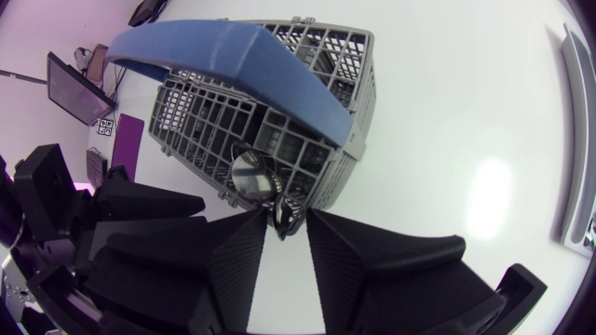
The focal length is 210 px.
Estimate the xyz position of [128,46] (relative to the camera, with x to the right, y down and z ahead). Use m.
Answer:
(-0.073, -0.050, 0.066)

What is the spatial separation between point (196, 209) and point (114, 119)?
767mm

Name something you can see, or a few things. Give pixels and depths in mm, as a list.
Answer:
- spoon (250, 177): 117 mm
- cutlery basket (312, 97): 75 mm

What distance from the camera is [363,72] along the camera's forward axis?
11.9 centimetres

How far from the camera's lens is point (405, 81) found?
21.3 centimetres

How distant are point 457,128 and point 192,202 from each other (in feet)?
0.886

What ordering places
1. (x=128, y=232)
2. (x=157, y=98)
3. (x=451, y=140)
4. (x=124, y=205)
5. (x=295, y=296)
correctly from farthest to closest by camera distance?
(x=295, y=296)
(x=157, y=98)
(x=451, y=140)
(x=124, y=205)
(x=128, y=232)

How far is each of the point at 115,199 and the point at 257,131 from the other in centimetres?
11.9

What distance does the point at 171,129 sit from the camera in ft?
0.645

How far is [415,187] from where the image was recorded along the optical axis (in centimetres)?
20.0

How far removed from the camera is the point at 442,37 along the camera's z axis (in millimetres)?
190

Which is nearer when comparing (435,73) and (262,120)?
(262,120)

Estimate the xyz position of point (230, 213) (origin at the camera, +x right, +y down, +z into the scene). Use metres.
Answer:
(-0.088, 0.085, 0.299)

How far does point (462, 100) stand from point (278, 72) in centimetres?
24.3

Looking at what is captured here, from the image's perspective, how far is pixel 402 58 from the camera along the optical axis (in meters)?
0.215

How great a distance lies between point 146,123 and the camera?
44.4cm

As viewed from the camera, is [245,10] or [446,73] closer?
[446,73]

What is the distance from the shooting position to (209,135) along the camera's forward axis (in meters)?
0.175
